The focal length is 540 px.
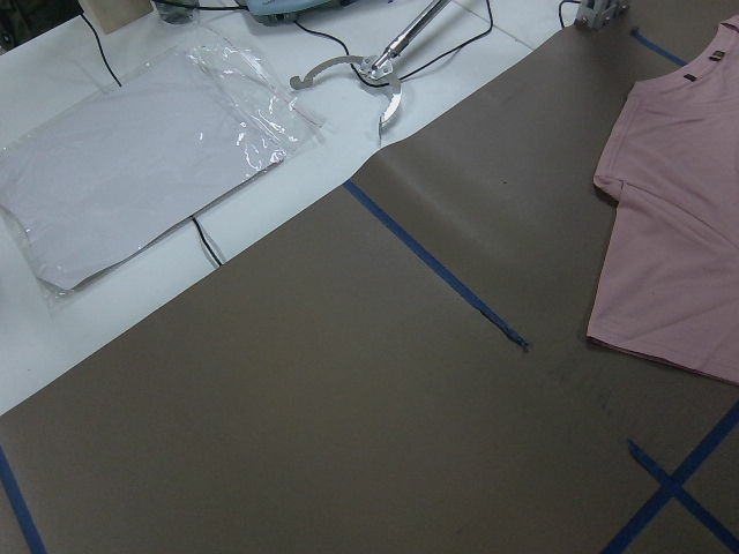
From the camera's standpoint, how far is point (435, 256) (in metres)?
0.518

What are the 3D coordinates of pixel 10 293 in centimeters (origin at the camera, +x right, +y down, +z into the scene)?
(-44.2, 1.7, 65.9)

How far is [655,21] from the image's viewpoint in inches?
25.89

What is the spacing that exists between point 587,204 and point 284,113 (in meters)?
0.449

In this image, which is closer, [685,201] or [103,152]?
[685,201]

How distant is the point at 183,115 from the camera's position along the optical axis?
0.781 meters

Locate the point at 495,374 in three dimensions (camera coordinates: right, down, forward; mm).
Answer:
(107, 80, 456)

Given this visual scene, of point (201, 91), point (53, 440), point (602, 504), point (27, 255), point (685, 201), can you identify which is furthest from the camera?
point (201, 91)

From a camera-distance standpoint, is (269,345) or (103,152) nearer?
(269,345)

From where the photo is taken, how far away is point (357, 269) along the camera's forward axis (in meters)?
0.518

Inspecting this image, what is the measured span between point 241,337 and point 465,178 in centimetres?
27.8

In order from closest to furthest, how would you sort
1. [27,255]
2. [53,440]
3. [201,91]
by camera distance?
[53,440] < [27,255] < [201,91]

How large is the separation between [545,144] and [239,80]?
482mm

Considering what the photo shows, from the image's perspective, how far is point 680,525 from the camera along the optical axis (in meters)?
0.390

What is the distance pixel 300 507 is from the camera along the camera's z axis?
41.8 centimetres

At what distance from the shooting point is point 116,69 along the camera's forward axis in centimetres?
84.8

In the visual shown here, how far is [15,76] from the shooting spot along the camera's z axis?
85.8cm

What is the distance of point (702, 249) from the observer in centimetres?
49.8

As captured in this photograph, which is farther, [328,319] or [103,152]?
[103,152]

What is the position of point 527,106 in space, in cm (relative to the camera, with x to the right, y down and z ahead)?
(17.6, -19.5, 60.4)

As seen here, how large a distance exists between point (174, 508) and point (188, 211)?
15.47 inches

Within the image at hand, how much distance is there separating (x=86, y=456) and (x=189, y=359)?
0.113 meters

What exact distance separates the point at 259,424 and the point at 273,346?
0.070 m
